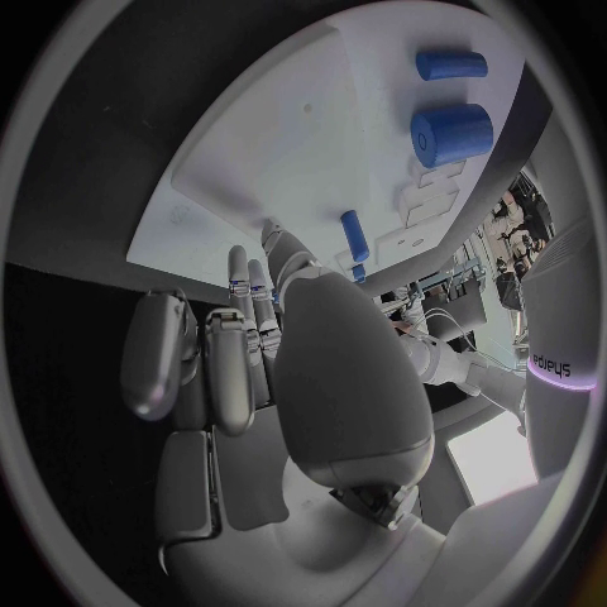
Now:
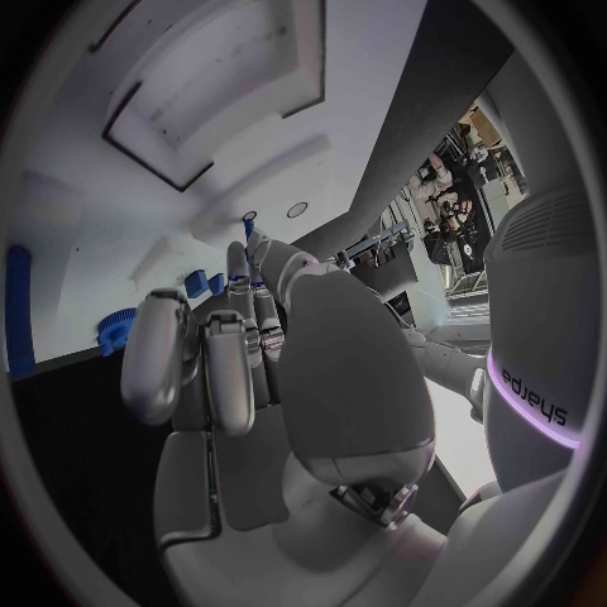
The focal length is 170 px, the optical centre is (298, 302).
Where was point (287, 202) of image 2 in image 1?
[414, 239]
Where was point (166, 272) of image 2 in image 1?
[350, 259]
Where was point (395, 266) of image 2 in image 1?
[465, 303]
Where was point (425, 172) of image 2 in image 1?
[497, 207]
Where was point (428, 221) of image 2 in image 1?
[500, 260]
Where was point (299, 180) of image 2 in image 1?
[423, 230]
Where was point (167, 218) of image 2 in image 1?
[374, 233]
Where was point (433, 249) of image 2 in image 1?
[504, 292]
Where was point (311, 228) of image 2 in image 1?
[414, 255]
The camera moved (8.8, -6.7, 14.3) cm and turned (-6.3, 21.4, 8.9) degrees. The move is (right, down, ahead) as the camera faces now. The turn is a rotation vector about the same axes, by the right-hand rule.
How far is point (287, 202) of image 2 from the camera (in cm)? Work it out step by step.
Same point in image 1: (414, 239)
Lens distortion: too large to triangulate
Depth by eye ≈ 13.4 cm
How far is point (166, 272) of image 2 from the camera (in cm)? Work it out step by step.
Same point in image 1: (350, 259)
Lens distortion: too large to triangulate
Depth by eye ≈ 12.1 cm
